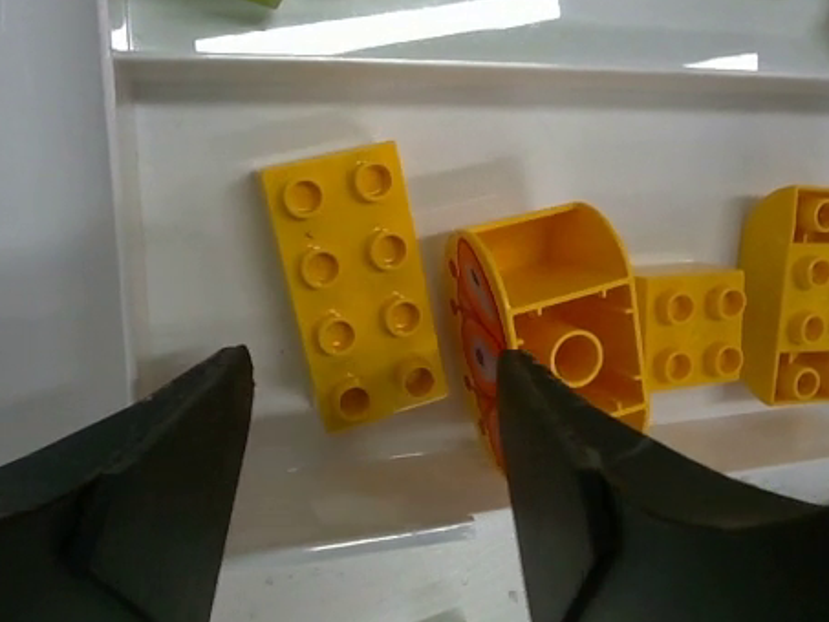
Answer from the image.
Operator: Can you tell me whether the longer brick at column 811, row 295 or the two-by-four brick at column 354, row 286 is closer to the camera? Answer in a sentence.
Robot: Between the two-by-four brick at column 354, row 286 and the longer brick at column 811, row 295, the nearer to the camera turns out to be the two-by-four brick.
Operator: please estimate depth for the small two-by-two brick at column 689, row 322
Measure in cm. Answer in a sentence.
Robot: From the lens, the small two-by-two brick at column 689, row 322 is about 19.1 cm away.
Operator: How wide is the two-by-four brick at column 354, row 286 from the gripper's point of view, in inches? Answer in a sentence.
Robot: The width of the two-by-four brick at column 354, row 286 is 1.2 in.
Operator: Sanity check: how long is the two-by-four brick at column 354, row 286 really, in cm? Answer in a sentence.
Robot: The longest visible dimension of the two-by-four brick at column 354, row 286 is 6.2 cm.
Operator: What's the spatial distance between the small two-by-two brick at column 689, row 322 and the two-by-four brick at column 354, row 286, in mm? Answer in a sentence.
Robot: The distance of the small two-by-two brick at column 689, row 322 from the two-by-four brick at column 354, row 286 is about 92 mm.
